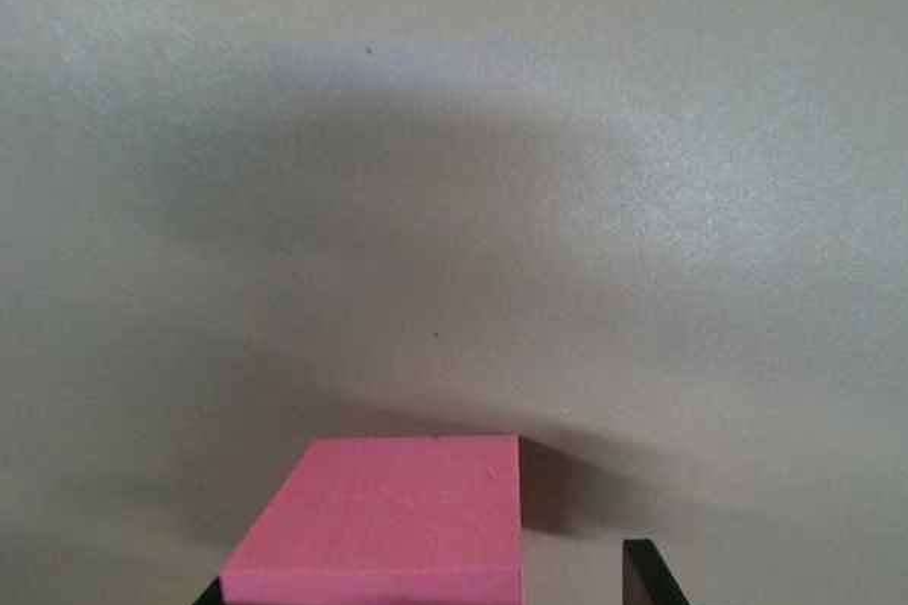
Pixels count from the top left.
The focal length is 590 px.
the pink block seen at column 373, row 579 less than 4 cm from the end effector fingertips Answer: no
